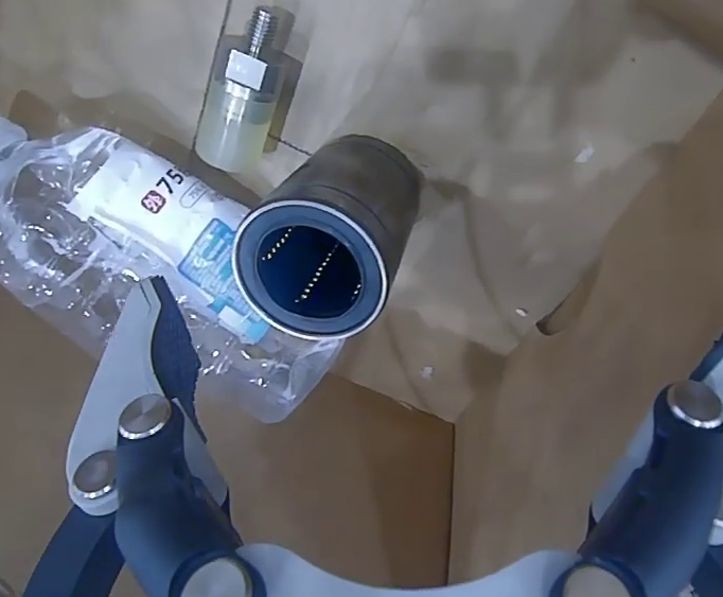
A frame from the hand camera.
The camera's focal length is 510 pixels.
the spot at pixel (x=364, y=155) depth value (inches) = 7.5
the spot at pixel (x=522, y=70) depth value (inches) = 7.0
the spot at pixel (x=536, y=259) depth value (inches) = 8.9
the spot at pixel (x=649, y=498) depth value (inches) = 2.7
